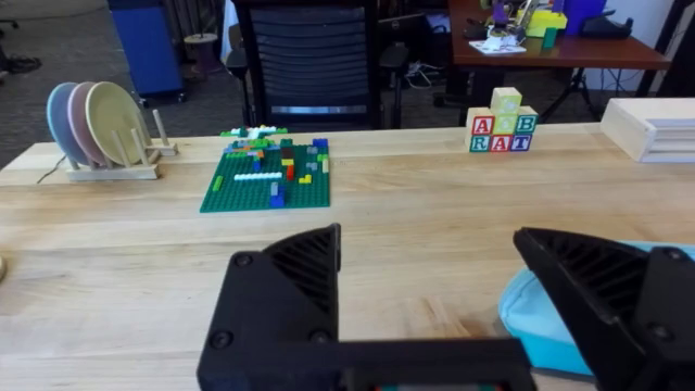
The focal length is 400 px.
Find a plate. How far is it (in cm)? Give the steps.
Pixel: (57, 108)
Edges: (59, 84), (69, 157)
Size in the image = √((69 − 59)² + (157 − 84)²) = 74 px
Real size ≈ 9.7 cm
Distance from the camera = focal length × real size / size in the image = 400 × 9.7 / 74 = 52.4 cm
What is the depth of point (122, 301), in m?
0.37
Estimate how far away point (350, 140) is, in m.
0.63
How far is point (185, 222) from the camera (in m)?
0.47
